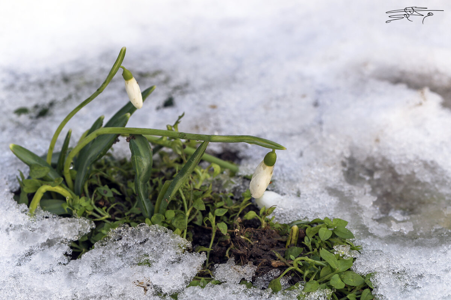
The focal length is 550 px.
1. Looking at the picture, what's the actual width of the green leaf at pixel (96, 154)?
That'd be about 7mm.
